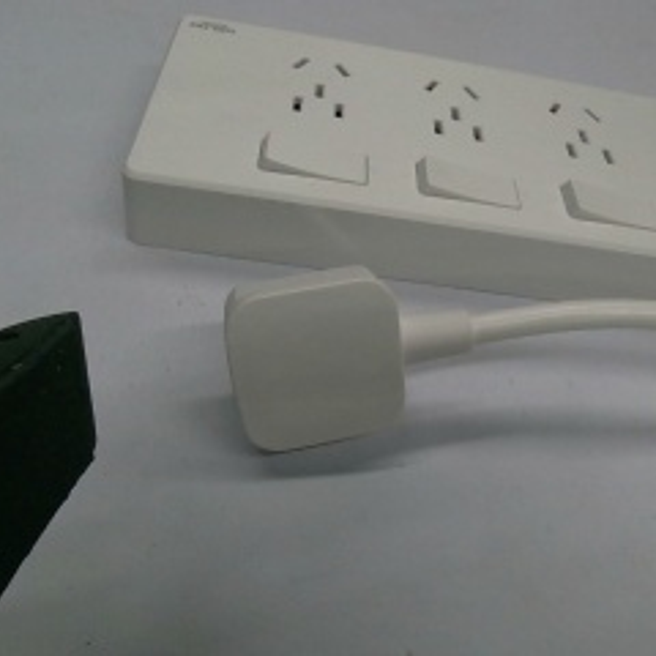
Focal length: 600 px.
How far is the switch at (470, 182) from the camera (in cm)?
17.8
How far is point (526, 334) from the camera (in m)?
0.139
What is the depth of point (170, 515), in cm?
12.7
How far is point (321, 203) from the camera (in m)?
0.158
